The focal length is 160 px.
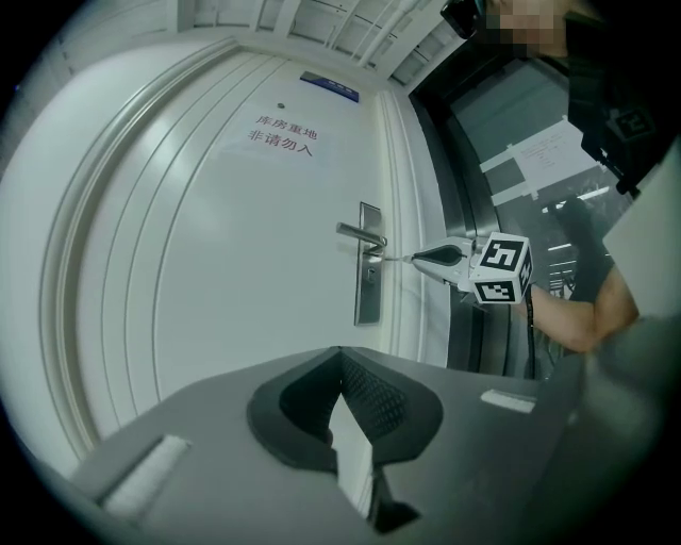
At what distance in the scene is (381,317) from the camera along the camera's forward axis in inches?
15.95

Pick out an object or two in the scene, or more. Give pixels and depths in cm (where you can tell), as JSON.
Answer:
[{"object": "plate", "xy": [368, 279], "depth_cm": 40.4}, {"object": "key", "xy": [398, 256]}, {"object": "handle", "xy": [356, 230], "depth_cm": 34.3}]

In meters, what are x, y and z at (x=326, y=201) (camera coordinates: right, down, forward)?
(-0.041, -0.173, 0.393)

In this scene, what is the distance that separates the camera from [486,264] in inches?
7.00

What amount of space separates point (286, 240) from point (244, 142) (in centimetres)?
30.4

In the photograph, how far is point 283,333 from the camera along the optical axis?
0.309 meters

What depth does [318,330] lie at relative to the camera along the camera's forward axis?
0.341 meters

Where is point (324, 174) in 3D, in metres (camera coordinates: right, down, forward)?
(-0.050, -0.261, 0.402)

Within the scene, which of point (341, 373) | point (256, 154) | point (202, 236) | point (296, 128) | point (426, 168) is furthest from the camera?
point (426, 168)

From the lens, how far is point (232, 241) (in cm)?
29.0

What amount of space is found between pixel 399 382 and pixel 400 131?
85.3cm

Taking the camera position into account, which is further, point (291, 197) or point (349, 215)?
point (349, 215)

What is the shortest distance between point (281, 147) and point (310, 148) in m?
0.083

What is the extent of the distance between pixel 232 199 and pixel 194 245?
0.127 meters

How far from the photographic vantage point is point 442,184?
60.1 cm

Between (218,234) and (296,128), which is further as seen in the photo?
(296,128)

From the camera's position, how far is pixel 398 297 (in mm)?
405

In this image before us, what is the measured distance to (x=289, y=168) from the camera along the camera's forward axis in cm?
36.2
